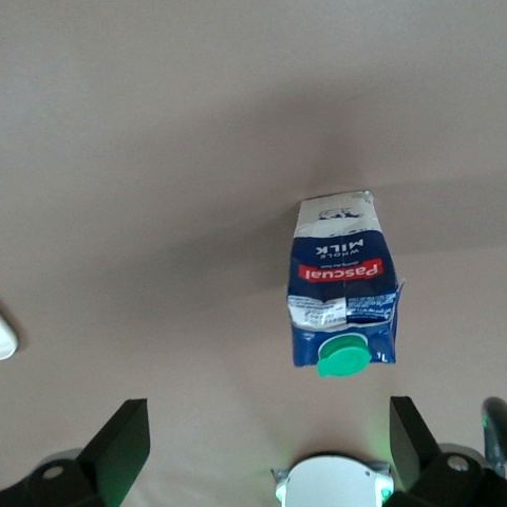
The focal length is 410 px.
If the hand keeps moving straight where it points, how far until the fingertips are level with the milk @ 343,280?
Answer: 109 millimetres
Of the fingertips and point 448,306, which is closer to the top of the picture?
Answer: point 448,306
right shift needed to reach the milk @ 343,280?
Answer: yes
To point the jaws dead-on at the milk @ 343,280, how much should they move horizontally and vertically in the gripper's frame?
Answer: right: 43 millimetres and up: 31 millimetres
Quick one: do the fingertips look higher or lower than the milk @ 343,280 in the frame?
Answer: lower
